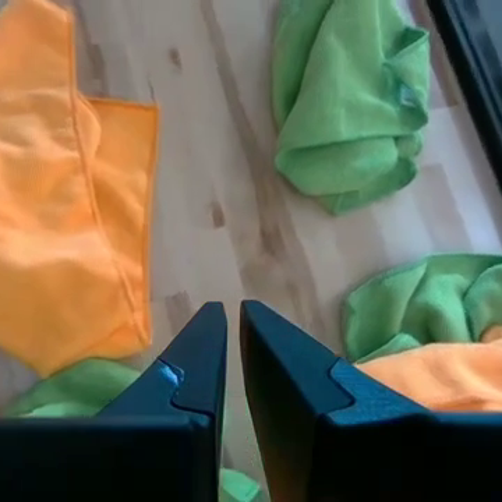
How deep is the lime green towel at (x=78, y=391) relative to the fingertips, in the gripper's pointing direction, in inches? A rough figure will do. Approx. 6 inches.
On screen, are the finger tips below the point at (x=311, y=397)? No.
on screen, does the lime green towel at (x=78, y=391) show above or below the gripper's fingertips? Below.
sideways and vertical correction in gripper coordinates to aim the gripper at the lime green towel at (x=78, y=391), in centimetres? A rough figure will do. Left 9 centimetres, then down 14 centimetres.
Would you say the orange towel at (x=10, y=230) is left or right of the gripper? Left.
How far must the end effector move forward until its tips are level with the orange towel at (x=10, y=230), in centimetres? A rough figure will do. Approx. 19 centimetres.
